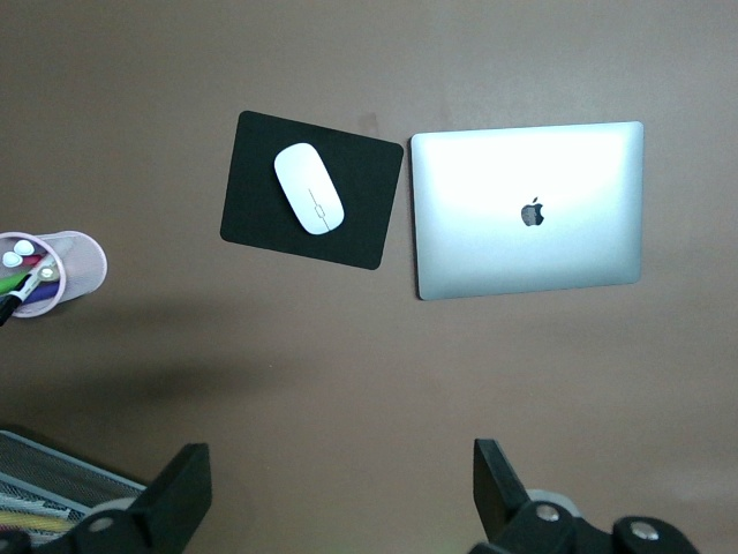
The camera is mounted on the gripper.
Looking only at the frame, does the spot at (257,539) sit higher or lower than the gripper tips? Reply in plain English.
In the frame, the spot at (257,539) appears lower than the gripper tips.
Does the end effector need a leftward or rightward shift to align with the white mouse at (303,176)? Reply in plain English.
To reach the white mouse at (303,176), the hand has to go left.
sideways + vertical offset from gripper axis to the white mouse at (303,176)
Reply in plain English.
The in-plane displacement from the gripper axis to the white mouse at (303,176) amounts to 7.3 cm to the left and 15.6 cm up.
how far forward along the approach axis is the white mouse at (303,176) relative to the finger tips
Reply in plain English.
Along the gripper's pointing direction, the white mouse at (303,176) lies ahead of the fingertips by 39.0 cm.
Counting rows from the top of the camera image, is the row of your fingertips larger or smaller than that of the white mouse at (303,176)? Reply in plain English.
The row number is larger for the fingertips.
